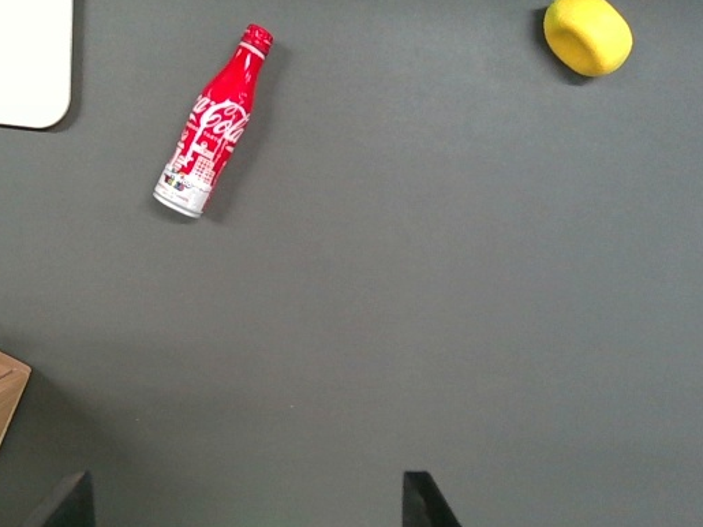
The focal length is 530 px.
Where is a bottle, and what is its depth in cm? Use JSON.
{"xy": [221, 112], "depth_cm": 49.8}
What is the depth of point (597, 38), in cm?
46.1
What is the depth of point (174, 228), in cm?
56.2
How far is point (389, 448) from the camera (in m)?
0.606
